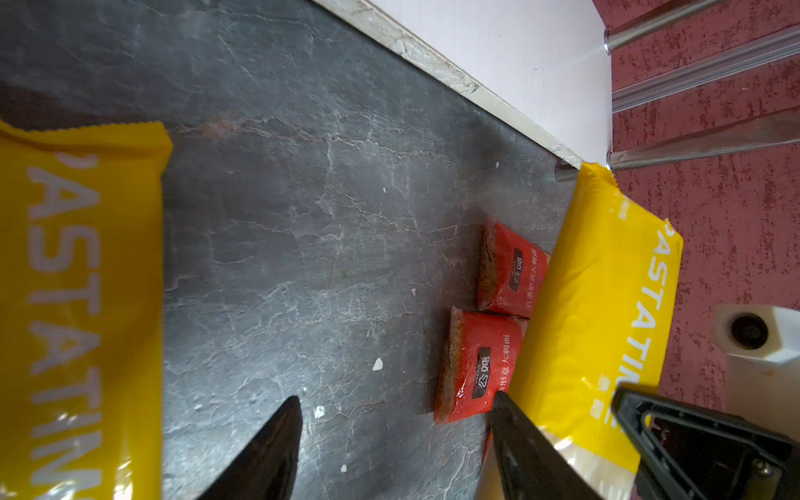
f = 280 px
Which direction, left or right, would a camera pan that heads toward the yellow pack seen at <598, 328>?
Right.
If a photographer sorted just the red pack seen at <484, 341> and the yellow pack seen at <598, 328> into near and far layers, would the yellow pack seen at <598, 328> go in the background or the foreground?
The foreground.
